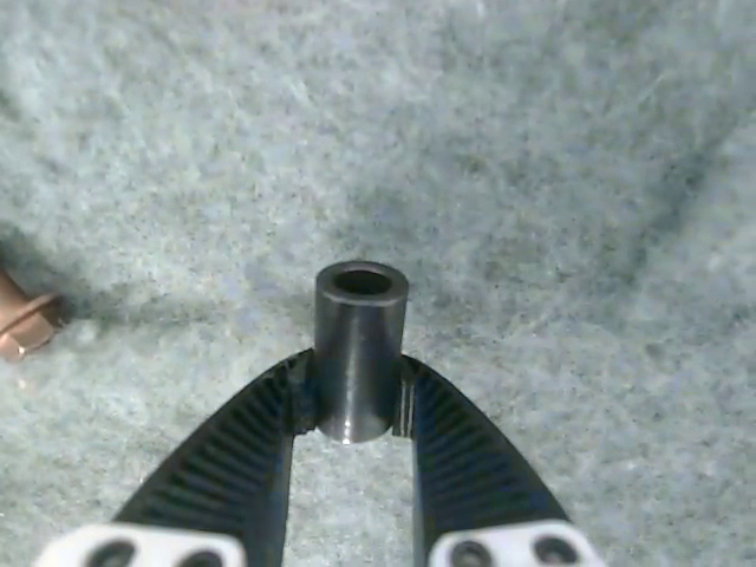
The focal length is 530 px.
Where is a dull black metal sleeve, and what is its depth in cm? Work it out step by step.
Pixel: (362, 343)
Opposite edges: (352, 444), (363, 261)
Apparent span = sqrt((363 - 352)**2 + (444 - 261)**2) = 183 px
True span ~ 4.0 cm
Distance = focal length * true span / apparent span = 530 * 4.0 / 183 = 11.6 cm
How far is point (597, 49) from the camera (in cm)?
11.8
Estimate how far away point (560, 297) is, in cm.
13.7
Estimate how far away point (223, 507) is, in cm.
8.4
